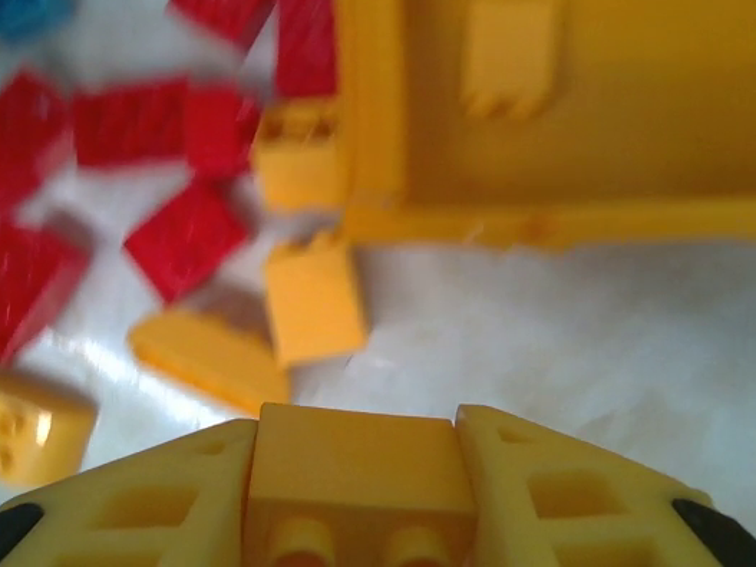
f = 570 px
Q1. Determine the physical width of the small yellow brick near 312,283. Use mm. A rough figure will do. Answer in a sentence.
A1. A grasp on the small yellow brick near 312,283 requires a jaw opening of about 33 millimetres.

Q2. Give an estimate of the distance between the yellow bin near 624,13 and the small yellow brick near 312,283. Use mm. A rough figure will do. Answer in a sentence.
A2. The distance separating the yellow bin near 624,13 and the small yellow brick near 312,283 is roughly 162 millimetres.

